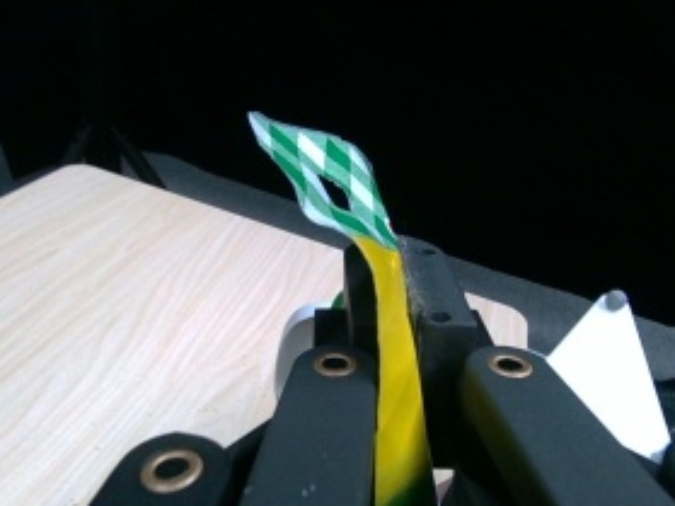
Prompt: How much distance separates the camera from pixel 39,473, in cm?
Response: 35.0 centimeters

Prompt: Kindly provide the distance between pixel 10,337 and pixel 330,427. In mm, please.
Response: 465 millimeters

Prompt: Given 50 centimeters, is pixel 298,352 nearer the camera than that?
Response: Yep

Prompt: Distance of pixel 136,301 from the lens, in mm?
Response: 498 millimeters

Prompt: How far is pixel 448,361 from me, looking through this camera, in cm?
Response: 8.2 centimeters

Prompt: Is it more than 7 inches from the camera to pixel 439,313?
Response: Nope

